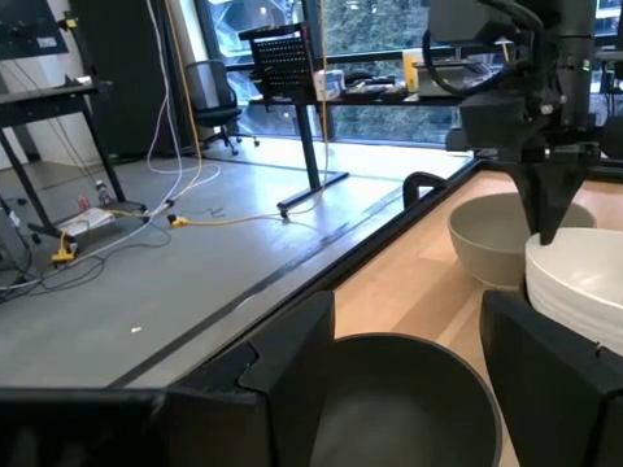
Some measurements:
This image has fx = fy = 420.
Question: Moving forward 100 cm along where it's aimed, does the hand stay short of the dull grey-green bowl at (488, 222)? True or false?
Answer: false

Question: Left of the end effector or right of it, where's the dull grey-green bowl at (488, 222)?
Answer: right

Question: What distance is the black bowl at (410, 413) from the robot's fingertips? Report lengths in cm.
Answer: 21.5 cm

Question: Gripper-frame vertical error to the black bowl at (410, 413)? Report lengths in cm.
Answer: down: 16.2 cm

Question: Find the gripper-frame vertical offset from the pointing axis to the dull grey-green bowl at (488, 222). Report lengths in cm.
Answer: down: 10.2 cm

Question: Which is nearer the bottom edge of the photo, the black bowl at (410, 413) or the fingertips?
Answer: the black bowl at (410, 413)

